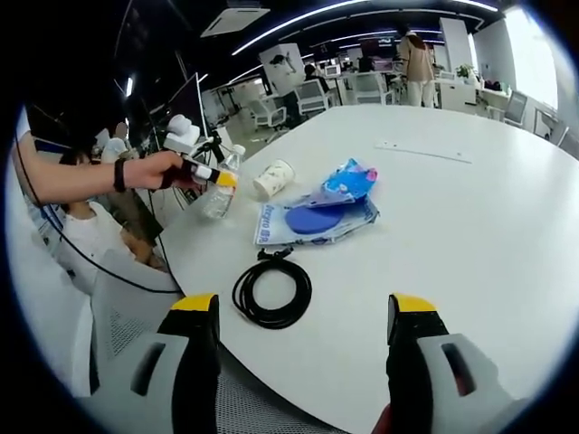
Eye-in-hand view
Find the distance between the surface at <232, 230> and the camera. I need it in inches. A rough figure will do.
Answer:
approx. 15in
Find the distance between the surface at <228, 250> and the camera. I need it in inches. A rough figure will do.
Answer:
approx. 14in
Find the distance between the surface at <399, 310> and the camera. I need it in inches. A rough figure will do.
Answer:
approx. 3in
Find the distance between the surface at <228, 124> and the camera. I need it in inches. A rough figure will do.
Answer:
approx. 181in
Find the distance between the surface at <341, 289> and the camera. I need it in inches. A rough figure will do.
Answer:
approx. 9in
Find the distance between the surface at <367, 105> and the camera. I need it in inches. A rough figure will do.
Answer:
approx. 36in
